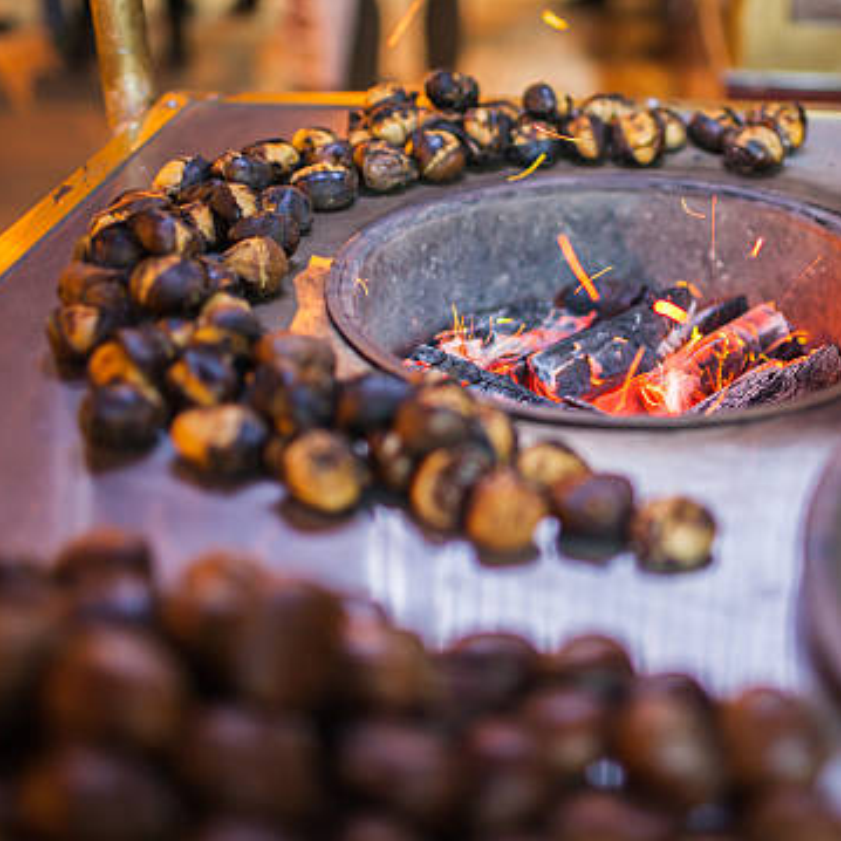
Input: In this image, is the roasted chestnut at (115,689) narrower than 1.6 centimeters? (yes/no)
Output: No.
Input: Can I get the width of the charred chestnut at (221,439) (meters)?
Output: It's about 0.032 meters across.
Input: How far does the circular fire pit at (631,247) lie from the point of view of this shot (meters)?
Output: 0.812 meters.
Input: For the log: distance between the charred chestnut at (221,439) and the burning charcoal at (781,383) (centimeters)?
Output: Just about 27.4 centimeters.
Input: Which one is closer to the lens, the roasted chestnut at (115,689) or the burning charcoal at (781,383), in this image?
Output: I'd say the roasted chestnut.
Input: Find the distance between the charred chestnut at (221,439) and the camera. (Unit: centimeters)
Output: About 55.0 centimeters.
